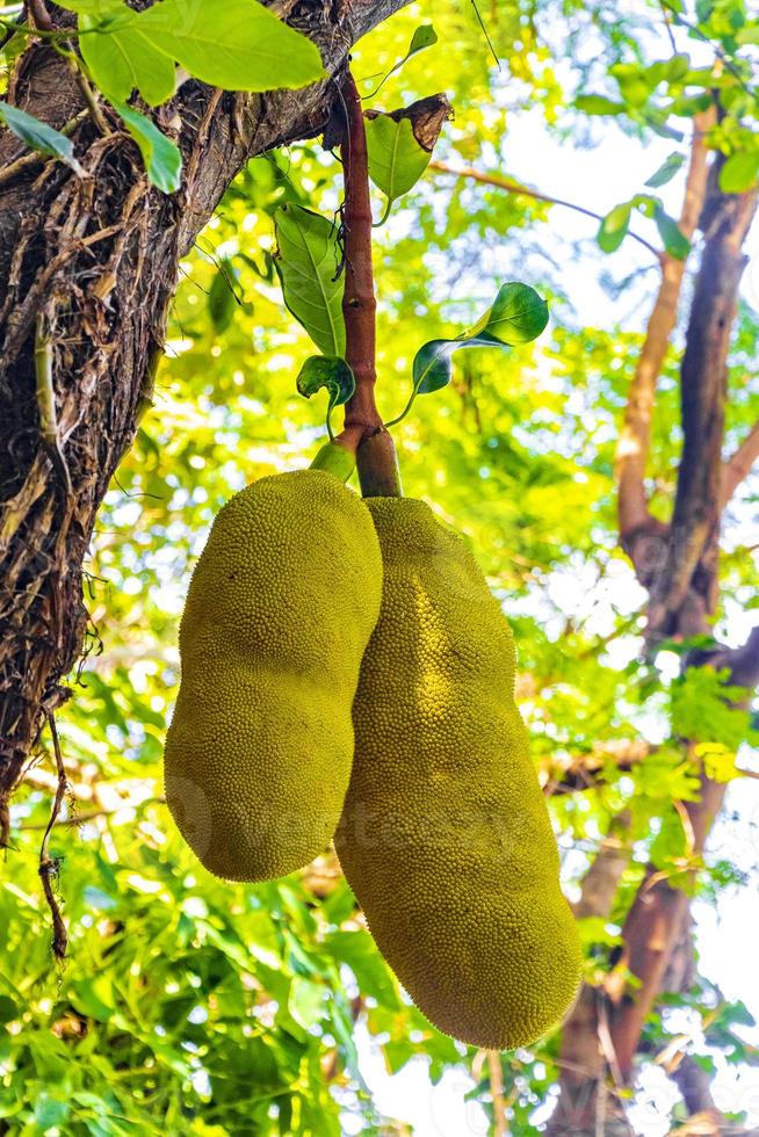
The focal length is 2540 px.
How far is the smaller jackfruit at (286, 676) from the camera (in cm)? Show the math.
Opposite edges: (306, 469), (234, 882)
True span ≈ 32.7 cm
Apparent span = √((306 − 234)² + (882 − 469)²) = 419 px
Depth = focal length × true span ÷ apparent span = 2540 × 32.7 ÷ 419 = 198.2 cm
